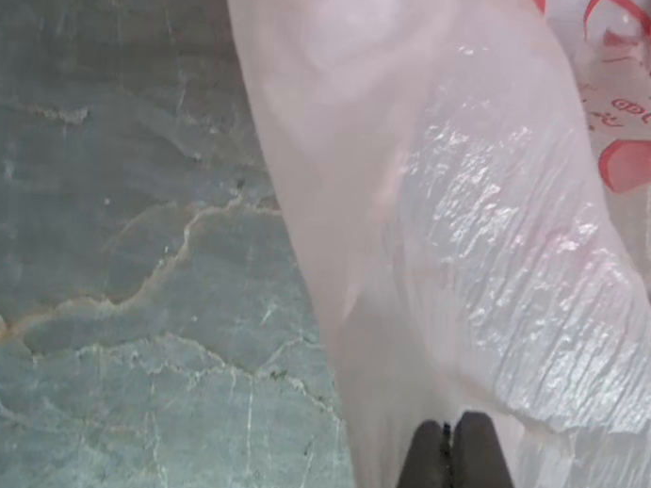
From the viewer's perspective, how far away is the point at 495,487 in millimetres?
81

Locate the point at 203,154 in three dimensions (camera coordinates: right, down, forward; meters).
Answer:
(-0.044, -0.033, 0.250)

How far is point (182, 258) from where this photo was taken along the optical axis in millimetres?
248

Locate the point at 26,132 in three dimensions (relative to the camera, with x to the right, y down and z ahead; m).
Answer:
(-0.097, -0.037, 0.232)

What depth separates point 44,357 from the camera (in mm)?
236

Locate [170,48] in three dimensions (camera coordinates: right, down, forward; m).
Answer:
(-0.057, -0.070, 0.244)

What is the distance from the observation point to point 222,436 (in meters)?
0.255

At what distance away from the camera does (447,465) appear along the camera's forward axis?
8.7cm

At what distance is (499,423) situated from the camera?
0.105 meters

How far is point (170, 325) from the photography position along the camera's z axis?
248 mm

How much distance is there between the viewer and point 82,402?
240 millimetres

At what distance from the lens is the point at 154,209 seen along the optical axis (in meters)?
0.245
